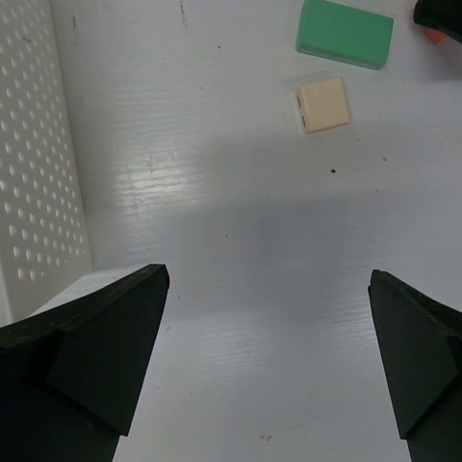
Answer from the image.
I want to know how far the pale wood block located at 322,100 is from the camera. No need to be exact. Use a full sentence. From the lens, the pale wood block located at 322,100 is about 24 centimeters away.
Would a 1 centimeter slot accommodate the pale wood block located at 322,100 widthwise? no
